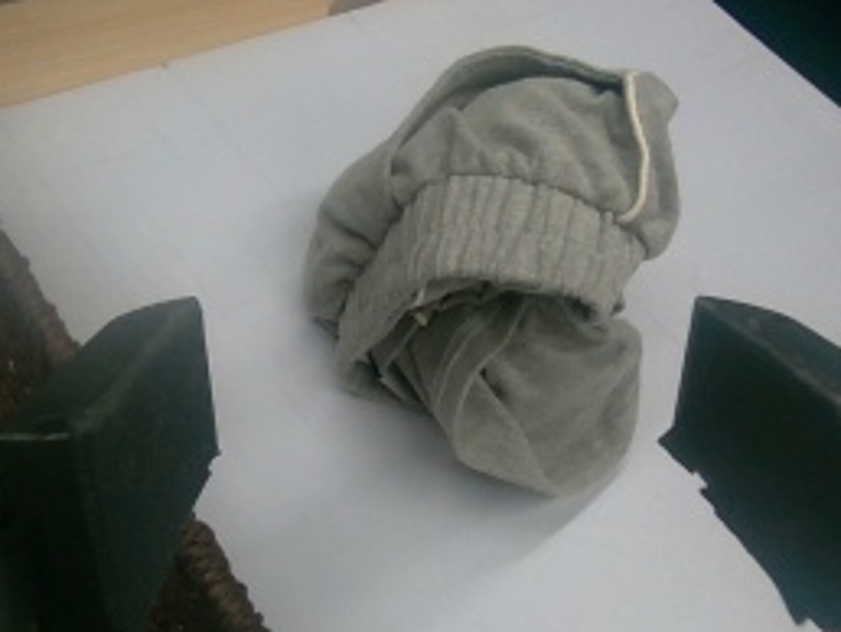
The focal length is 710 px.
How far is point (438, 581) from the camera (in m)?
0.269
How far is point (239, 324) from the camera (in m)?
0.304
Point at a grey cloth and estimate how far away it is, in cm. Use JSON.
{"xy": [493, 219], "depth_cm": 22.6}
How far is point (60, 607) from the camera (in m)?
0.077
